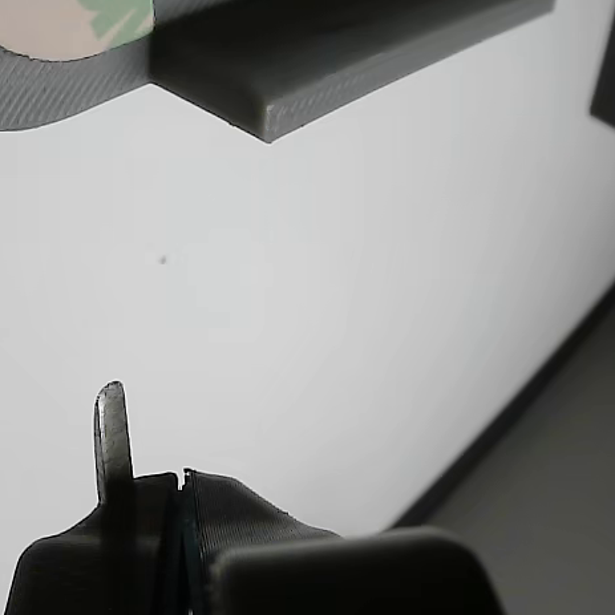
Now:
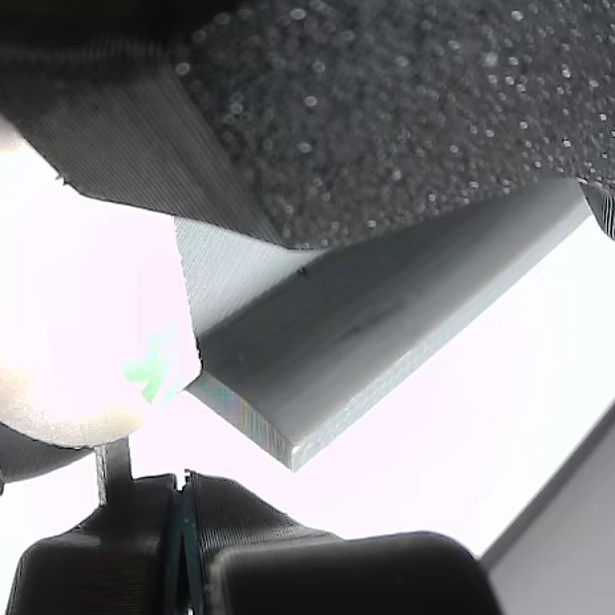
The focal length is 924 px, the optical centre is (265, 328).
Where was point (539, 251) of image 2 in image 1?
[503, 16]
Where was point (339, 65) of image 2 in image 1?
out of view
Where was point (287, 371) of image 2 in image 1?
[257, 48]
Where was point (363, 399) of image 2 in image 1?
[335, 85]
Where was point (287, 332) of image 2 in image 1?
[255, 24]
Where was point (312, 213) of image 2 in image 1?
out of view
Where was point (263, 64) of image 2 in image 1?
out of view
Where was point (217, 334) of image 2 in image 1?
[183, 22]
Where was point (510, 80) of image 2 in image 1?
out of view
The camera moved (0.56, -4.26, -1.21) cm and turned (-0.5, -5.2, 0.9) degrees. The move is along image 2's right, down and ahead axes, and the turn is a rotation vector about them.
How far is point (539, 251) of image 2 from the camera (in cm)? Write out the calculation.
In image 1: (503, 16)
Lens distortion: too large to triangulate
Depth by eye ≈ 15.2 cm
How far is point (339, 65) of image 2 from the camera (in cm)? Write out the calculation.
In image 1: out of view, so can't triangulate
Depth by eye ≈ 5.3 cm
